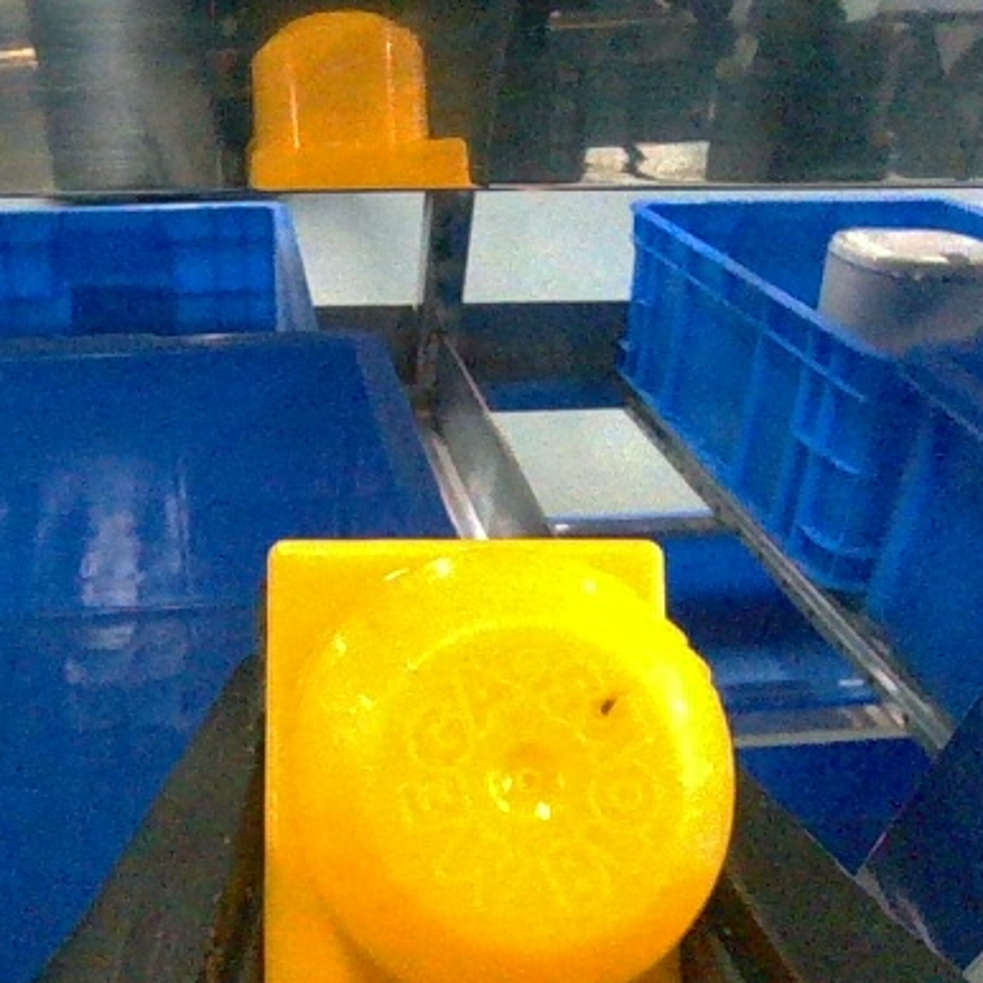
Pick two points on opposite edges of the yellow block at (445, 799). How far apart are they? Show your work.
Real size: about 3.1 cm
Edges: (268, 799), (732, 799)
Size in pixels = 732 - 268 = 464 px
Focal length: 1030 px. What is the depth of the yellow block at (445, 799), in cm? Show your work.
Depth = focal length * real size / size in pixels = 1030 * 3.1 / 464 = 6.9 cm
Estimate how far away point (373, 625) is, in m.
0.074
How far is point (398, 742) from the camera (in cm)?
6.5
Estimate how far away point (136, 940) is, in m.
0.063
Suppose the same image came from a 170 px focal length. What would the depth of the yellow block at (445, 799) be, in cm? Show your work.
Depth = focal length * real size / size in pixels = 170 * 3.1 / 464 = 1.1 cm
